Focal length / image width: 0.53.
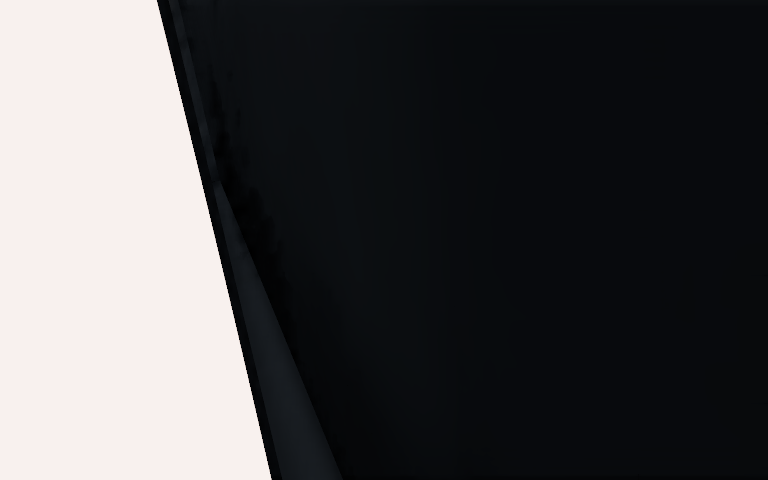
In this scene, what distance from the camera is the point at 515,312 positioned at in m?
0.13

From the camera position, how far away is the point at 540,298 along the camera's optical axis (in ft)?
0.40

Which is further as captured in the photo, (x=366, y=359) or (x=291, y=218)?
(x=291, y=218)

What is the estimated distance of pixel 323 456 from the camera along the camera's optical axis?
0.65 m

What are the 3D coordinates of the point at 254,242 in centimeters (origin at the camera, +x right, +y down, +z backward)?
(-40.0, 0.8, -128.9)

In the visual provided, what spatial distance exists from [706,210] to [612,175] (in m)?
0.02

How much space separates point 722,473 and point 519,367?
0.06 m

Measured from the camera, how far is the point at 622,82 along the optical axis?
0.275 feet

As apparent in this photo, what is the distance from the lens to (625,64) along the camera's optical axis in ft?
0.27

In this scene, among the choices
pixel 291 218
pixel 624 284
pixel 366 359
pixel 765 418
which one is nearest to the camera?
pixel 765 418

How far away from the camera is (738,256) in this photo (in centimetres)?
7.1

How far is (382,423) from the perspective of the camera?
1.054 ft

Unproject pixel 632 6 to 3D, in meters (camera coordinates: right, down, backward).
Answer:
(0.047, -0.044, -0.079)

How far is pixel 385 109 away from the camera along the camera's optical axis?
0.19 meters

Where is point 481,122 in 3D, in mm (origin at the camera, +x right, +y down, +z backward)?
(30, -36, -128)

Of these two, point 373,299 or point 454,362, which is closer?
point 454,362

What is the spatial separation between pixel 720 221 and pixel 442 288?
0.368 feet

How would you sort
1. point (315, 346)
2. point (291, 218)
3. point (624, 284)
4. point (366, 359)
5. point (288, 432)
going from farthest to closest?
point (288, 432) > point (315, 346) > point (291, 218) > point (366, 359) > point (624, 284)

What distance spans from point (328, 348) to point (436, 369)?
11.44 inches

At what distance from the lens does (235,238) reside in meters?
1.99

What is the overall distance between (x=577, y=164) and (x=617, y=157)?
1.1 cm

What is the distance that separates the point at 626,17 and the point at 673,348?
0.219ft
